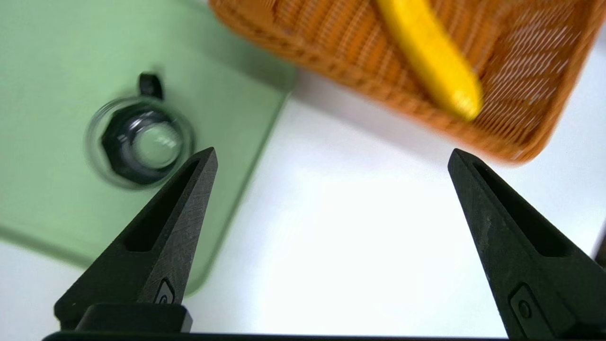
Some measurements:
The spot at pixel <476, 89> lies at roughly twenty-nine centimetres from the camera.
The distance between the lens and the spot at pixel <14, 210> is twenty-eight centimetres.
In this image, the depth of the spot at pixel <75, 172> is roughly twenty-eight centimetres.
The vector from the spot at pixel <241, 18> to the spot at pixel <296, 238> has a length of twenty-one centimetres.
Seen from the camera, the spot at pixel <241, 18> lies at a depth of twenty-three centimetres.
